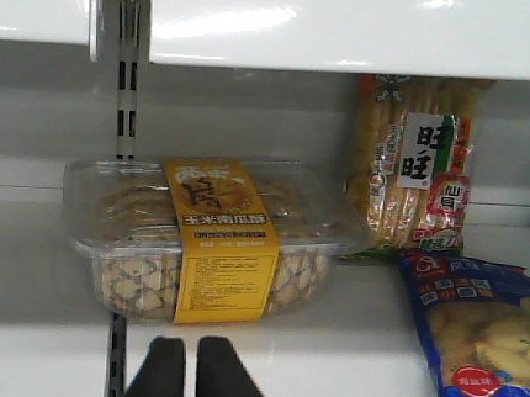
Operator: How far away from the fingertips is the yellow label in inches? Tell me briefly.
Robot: The gap between the jaw tips and the yellow label is about 13.1 inches.
